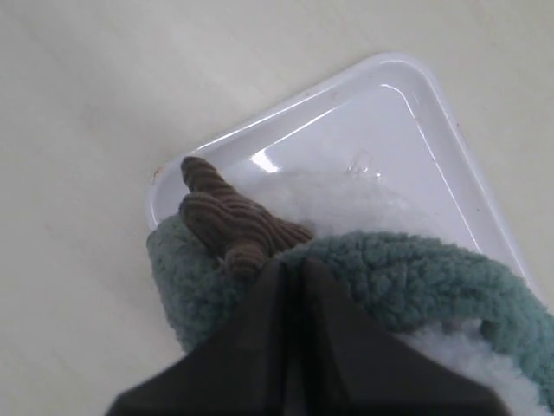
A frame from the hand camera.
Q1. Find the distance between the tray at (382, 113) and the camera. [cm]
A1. 26.6

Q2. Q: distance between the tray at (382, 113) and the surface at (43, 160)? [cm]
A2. 20.9

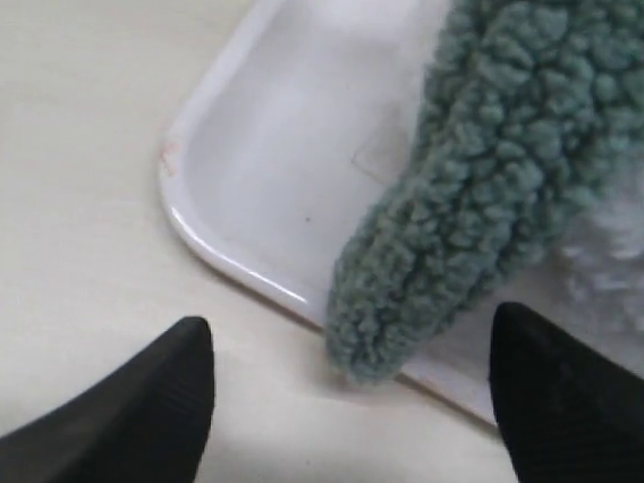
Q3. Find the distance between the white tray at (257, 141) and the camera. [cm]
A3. 17.1

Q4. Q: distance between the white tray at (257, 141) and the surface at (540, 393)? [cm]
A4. 11.1

